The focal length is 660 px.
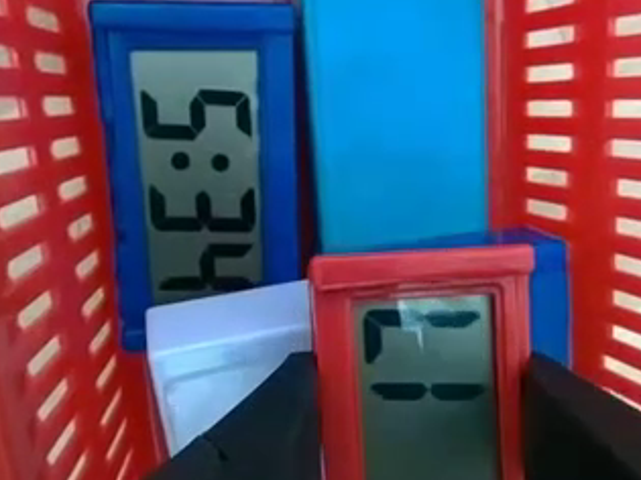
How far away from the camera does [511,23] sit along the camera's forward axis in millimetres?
137

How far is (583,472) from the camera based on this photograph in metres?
0.08

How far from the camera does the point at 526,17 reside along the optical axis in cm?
13.3

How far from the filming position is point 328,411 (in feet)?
0.31

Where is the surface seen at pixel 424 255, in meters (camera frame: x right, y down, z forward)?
(0.015, 0.002, 0.094)

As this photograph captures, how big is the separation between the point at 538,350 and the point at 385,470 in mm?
36

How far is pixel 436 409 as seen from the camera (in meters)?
0.09

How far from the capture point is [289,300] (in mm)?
107

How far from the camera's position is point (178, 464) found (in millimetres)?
69

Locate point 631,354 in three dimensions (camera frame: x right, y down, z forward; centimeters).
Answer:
(5.7, 2.1, 11.7)

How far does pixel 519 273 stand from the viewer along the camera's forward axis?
3.67 inches

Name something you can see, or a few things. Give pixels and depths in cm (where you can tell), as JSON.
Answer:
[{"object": "red clock", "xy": [424, 430], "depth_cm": 9.3}, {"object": "basket", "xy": [25, 196]}, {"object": "blue clock", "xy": [194, 155]}, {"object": "blue block", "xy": [391, 84]}]
